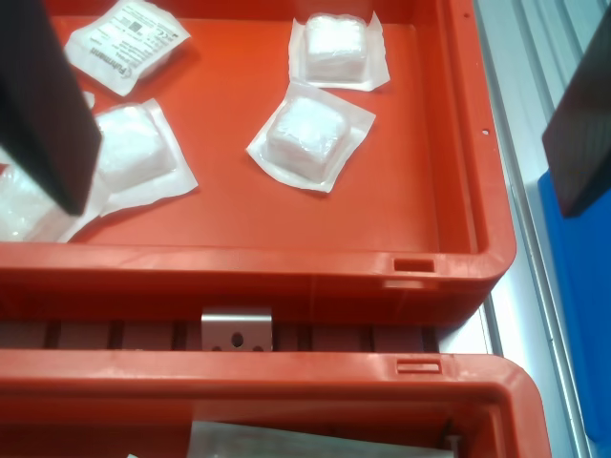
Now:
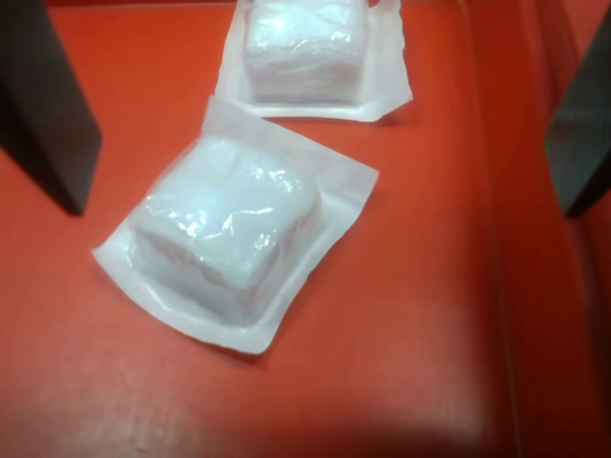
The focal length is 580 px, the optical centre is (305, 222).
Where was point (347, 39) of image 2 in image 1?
[359, 50]
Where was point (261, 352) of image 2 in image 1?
[328, 192]
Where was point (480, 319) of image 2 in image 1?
[421, 179]
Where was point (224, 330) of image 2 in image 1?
[310, 184]
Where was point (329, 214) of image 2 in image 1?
[352, 135]
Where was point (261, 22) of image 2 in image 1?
[314, 39]
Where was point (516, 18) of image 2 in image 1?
[439, 46]
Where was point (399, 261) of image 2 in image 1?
[386, 156]
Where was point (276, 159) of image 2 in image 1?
[331, 108]
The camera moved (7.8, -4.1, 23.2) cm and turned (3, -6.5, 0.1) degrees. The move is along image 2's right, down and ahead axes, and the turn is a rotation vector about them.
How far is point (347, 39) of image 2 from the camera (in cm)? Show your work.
In image 1: (359, 50)
Lens distortion: small
With the camera's turn undone = (359, 50) rotated by (-3, 6.5, -0.1) degrees = (425, 80)
Disparity in x = 425 − 347 = 78 px
Pixels from centre = 425 − 305 = 120 px
Depth = (focal length × move right − pixels from centre × move ahead) ÷ disparity = (580 × 7.8 − 120 × 23.2) ÷ 78 = (4524 − 2784) ÷ 78 = 1740 ÷ 78 = 22.3 cm
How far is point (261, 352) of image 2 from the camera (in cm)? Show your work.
In image 1: (328, 192)
Lens distortion: small
With the camera's turn undone = (328, 192) rotated by (-3, 6.5, -0.1) degrees = (394, 222)
Disparity in x = 394 − 261 = 133 px
Pixels from centre = 394 − 305 = 89 px
Depth = (focal length × move right − pixels from centre × move ahead) ÷ disparity = (580 × 7.8 − 89 × 23.2) ÷ 133 = (4524 − 2064.8) ÷ 133 = 2459.2 ÷ 133 = 18.5 cm
